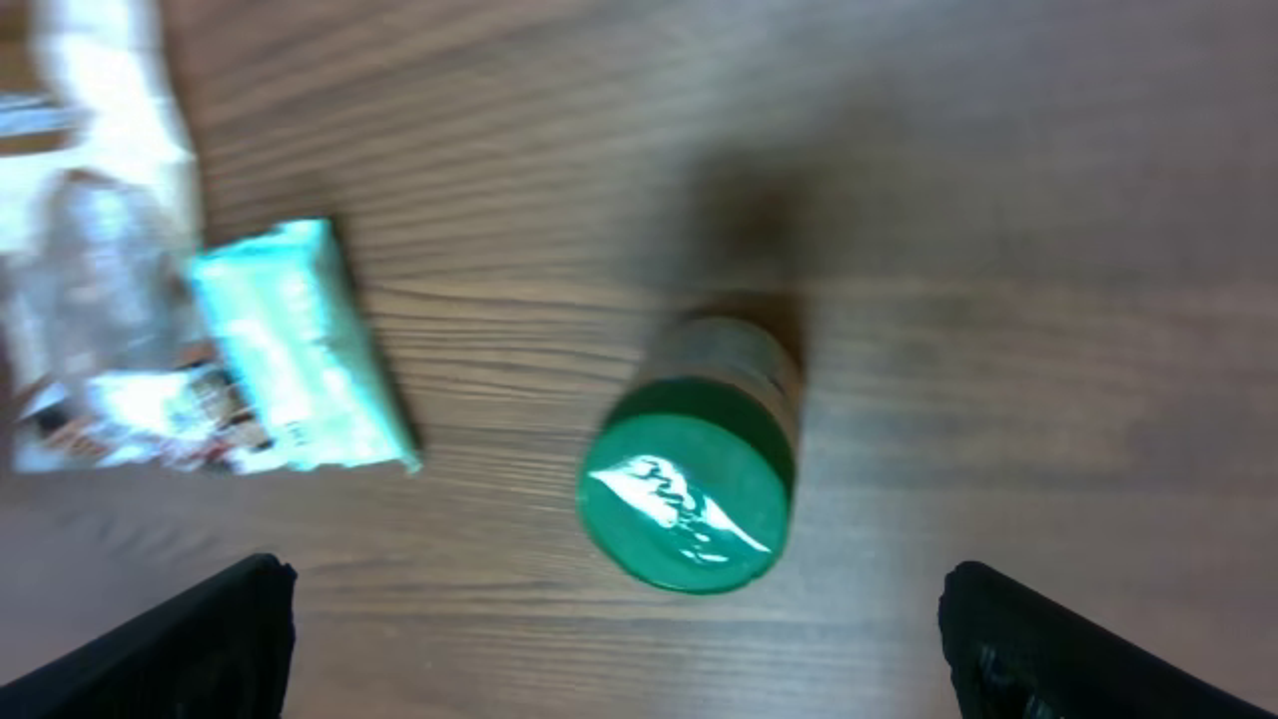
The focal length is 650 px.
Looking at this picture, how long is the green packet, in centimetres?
11.5
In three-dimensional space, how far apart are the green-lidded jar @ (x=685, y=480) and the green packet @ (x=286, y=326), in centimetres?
20.0
